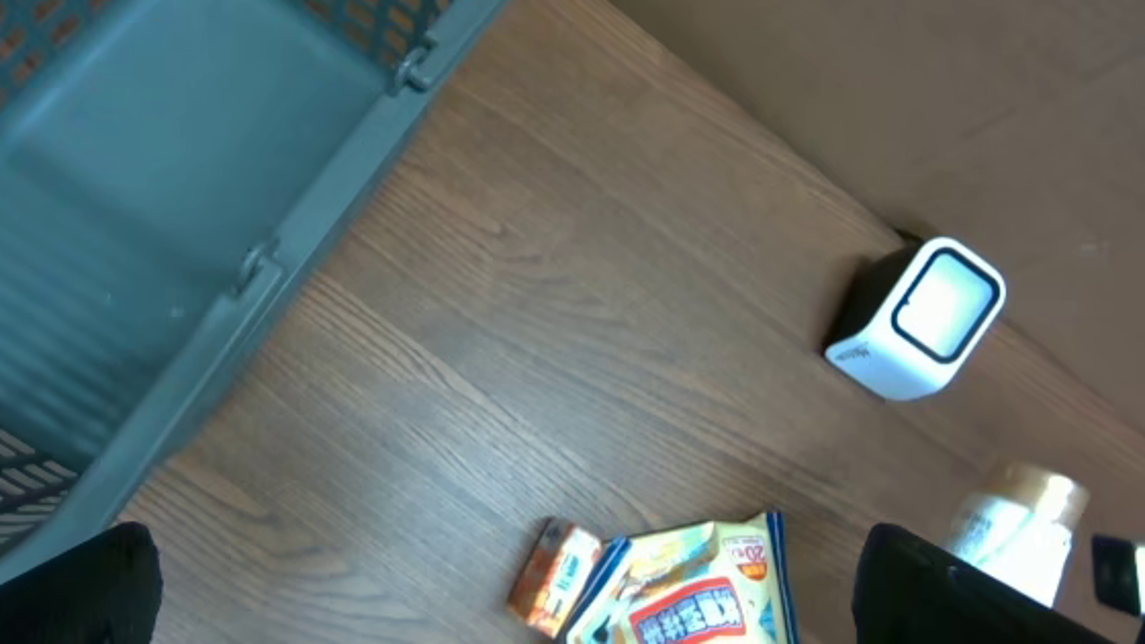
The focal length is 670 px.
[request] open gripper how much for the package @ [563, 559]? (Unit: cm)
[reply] 4.4 centimetres
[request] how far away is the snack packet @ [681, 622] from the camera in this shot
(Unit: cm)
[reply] 48.1 centimetres
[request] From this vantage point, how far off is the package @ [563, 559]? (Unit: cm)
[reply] 48.0 centimetres
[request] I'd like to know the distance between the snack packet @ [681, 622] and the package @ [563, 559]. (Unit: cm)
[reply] 9.9 centimetres
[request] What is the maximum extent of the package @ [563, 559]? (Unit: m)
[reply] 0.077 metres
